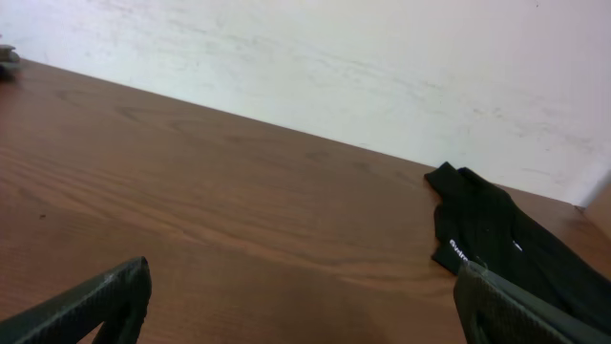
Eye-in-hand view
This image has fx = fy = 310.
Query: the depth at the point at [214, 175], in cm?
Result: It's about 42.6 centimeters away.
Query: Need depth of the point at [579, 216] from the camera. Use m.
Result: Approximately 0.593 meters.
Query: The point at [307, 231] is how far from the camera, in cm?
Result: It's roughly 37.1 centimeters from the lens.
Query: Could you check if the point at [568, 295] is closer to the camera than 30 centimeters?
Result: no
